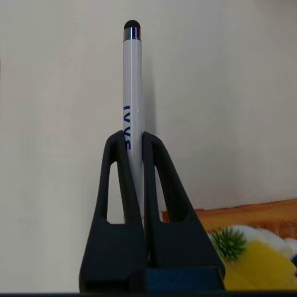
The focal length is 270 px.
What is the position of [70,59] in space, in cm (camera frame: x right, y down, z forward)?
(-5.6, -6.4, 18.7)

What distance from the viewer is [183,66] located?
0.612 ft

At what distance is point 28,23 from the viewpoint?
18.9 centimetres

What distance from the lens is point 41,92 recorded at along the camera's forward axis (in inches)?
7.29

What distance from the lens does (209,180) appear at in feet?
0.594

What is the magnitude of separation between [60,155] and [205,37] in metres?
0.129

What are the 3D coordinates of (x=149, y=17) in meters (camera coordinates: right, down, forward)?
(0.000, -0.092, 0.189)

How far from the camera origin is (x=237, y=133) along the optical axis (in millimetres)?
183

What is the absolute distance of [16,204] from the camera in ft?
0.589

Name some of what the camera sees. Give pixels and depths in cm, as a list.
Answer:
- pen (133, 74): 12.1 cm

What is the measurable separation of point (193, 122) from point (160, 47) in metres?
0.057

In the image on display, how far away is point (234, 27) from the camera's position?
188 mm

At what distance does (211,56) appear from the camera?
0.187 metres

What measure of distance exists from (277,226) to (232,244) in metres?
0.034

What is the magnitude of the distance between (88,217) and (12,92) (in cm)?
10.6
